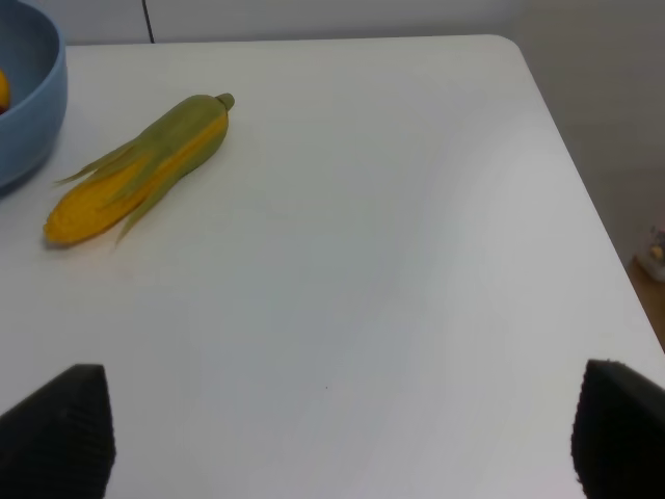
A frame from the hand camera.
Is the corn cob seen at [141, 165] leftward or rightward of the gripper?
(a) left
(b) right

a

How far ahead along the tool axis is the corn cob seen at [141, 165] from the TCP?
(a) 17 cm
(b) 37 cm

b

